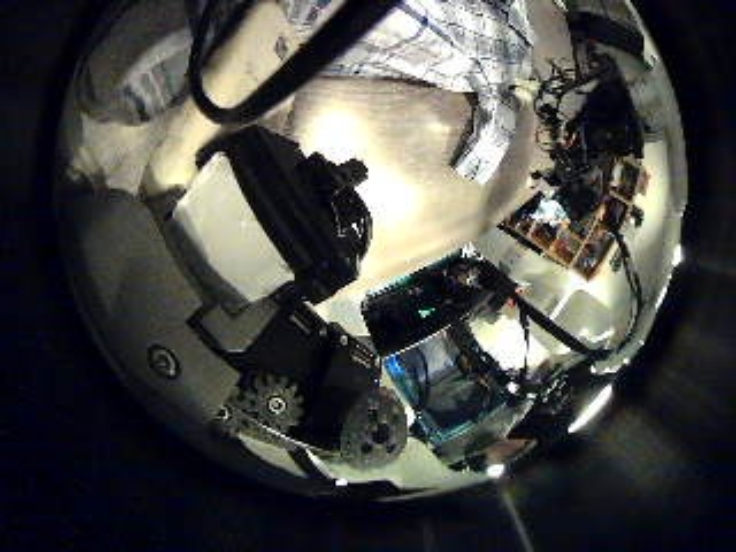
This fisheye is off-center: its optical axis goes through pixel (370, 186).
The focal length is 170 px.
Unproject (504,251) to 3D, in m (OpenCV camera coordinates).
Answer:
(0.353, 0.173, 0.368)

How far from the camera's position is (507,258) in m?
0.355

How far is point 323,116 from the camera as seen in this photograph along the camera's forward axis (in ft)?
0.452

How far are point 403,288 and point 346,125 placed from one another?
0.465 meters

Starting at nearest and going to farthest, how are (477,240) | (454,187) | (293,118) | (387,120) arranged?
(293,118)
(387,120)
(454,187)
(477,240)

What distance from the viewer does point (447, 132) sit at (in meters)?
0.191

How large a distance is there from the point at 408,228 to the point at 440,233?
0.071 m

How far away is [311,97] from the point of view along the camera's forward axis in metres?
0.128

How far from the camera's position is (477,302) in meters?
0.375

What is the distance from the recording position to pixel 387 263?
241 millimetres

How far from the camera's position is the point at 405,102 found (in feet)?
0.523

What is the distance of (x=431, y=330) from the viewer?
349mm

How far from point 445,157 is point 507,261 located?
37.8 centimetres

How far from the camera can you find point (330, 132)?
0.146 metres

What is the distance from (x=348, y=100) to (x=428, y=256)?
26.4 centimetres

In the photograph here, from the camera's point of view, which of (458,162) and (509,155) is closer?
(458,162)

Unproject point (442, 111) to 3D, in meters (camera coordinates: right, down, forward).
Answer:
(0.081, -0.084, 0.178)

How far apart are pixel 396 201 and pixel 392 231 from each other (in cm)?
4.3

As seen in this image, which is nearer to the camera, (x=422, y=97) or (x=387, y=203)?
(x=422, y=97)

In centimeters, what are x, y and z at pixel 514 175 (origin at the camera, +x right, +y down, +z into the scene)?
(29.9, -2.2, 29.8)

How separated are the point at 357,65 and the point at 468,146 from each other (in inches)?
6.61

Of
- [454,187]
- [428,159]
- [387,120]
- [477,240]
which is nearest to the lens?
[387,120]

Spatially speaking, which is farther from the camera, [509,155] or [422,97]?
[509,155]
